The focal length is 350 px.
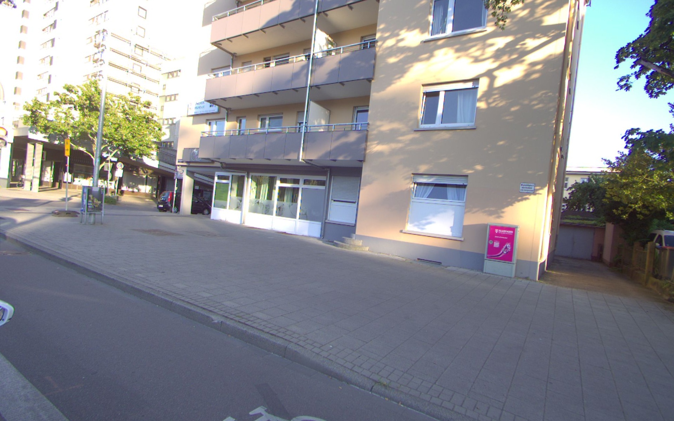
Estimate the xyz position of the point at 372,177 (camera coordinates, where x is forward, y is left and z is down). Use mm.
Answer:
(11904, -1175, -1400)

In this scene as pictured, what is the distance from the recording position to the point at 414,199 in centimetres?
1121

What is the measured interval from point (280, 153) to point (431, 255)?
7270 millimetres

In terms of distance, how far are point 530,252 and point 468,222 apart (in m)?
1.76

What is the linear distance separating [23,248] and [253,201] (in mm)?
10409

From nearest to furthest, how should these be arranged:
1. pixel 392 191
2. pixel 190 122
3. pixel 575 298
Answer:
pixel 575 298 → pixel 392 191 → pixel 190 122

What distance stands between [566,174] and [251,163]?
17.3 meters

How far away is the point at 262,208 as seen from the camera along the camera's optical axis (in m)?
17.1

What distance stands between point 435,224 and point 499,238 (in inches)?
79.0

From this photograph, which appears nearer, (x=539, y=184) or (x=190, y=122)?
(x=539, y=184)

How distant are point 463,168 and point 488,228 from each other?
5.96 feet

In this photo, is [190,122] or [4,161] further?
[4,161]

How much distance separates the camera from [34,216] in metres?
13.0

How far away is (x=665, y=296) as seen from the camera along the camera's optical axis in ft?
29.5

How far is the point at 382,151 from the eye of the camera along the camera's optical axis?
11.7m

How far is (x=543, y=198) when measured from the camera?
9082mm

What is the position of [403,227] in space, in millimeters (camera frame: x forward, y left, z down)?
(11233, -2107, 225)

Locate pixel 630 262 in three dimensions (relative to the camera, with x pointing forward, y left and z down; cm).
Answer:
(1481, -1251, 175)

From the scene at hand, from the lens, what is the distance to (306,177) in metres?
15.6

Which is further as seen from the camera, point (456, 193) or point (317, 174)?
point (317, 174)

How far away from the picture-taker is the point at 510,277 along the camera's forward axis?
910 cm

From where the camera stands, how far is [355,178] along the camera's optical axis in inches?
553

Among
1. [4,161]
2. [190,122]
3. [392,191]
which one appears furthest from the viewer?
[4,161]
